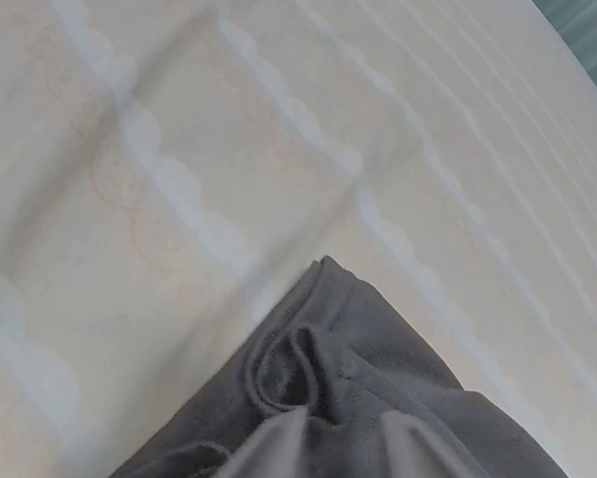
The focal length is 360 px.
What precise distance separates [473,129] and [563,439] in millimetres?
247

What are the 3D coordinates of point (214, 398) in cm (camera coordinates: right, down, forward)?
(-2.8, 5.1, 11.1)

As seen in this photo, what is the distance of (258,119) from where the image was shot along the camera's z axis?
17.3 cm

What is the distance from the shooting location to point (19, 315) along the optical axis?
3.97 inches

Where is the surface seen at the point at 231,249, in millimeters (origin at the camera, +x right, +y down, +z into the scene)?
(-26, 4, 143)

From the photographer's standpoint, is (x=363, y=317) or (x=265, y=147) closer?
(x=363, y=317)

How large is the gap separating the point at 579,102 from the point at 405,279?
0.718 meters

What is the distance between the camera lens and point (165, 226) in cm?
13.5

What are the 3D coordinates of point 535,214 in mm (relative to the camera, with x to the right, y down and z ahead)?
(203, -21, 273)

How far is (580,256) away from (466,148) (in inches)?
6.85

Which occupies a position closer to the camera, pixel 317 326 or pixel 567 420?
pixel 317 326

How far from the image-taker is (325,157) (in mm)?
183

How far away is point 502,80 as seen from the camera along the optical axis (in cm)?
36.6

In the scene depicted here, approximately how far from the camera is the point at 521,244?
243mm

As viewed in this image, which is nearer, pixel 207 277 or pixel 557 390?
pixel 207 277

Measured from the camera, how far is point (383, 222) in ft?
0.604

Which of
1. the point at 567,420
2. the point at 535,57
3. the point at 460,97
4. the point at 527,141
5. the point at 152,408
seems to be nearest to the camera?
the point at 152,408

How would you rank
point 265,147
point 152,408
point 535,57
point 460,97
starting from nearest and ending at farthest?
1. point 152,408
2. point 265,147
3. point 460,97
4. point 535,57

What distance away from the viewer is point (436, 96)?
26.4 centimetres

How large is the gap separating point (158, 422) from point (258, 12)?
0.732 ft

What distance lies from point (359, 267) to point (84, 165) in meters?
0.123

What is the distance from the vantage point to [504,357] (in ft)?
0.620

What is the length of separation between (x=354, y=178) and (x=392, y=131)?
55 millimetres
